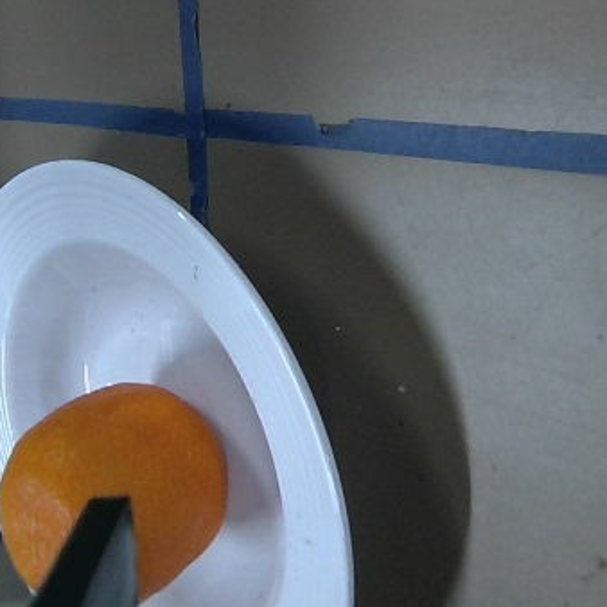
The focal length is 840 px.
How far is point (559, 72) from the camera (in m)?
0.205
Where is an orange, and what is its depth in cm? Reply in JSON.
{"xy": [128, 439], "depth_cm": 27.6}
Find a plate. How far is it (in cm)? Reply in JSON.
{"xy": [96, 286], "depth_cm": 32.0}
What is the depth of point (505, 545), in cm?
24.0
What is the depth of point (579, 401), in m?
0.218
